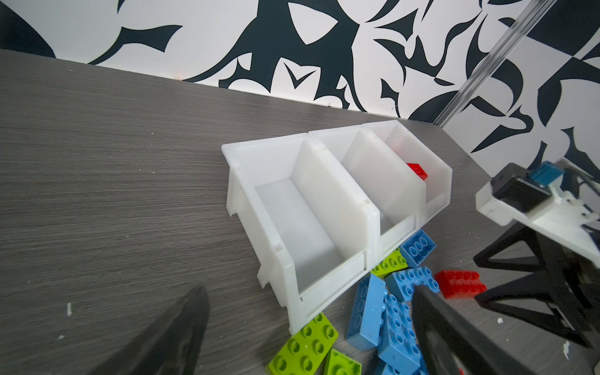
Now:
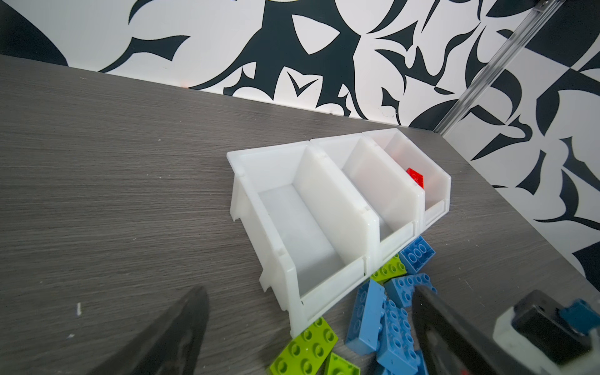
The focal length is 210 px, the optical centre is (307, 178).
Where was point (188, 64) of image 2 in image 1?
[181, 55]
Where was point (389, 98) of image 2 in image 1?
[389, 89]
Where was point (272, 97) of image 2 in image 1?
[269, 90]
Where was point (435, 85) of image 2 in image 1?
[435, 76]
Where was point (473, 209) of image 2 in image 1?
[474, 201]
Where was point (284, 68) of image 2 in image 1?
[281, 59]
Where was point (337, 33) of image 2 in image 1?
[335, 22]
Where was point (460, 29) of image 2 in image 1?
[461, 18]
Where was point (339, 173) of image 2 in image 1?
[339, 166]
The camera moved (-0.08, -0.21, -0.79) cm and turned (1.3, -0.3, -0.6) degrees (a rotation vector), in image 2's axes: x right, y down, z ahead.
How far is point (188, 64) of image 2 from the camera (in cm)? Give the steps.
Match in image 1: (181, 55)
Lens distortion: small, but non-square pixels can throw off triangulation
Estimated depth ≈ 43.6 cm
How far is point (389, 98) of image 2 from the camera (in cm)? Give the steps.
Match in image 1: (389, 89)
Lens distortion: small
Without the rotation = (389, 89) rotated by (-1.3, 0.3, 0.6) degrees = (390, 95)
Parallax in y = 95 - 98 = -3 px, too small to triangulate
Estimated depth ≈ 65.4 cm
